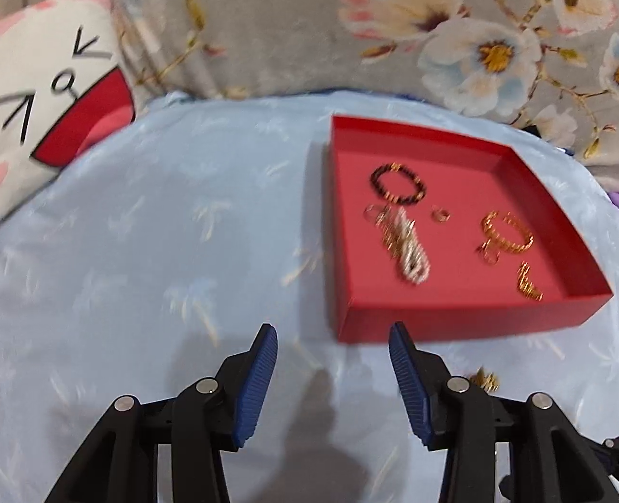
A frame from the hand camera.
How far back from the lens is the red tray located at x=465, y=319? (in millimeters) Answer in a sentence. Answer: It's roughly 153 millimeters from the lens.
How far back from the lens is the grey floral blanket located at x=331, y=13? (in millimeters) Answer in a sentence. Answer: It's roughly 323 millimeters from the lens.
How far back from the lens is the spot at x=167, y=184? (in millimeters) Answer in a sentence. Answer: It's roughly 279 millimeters from the lens.
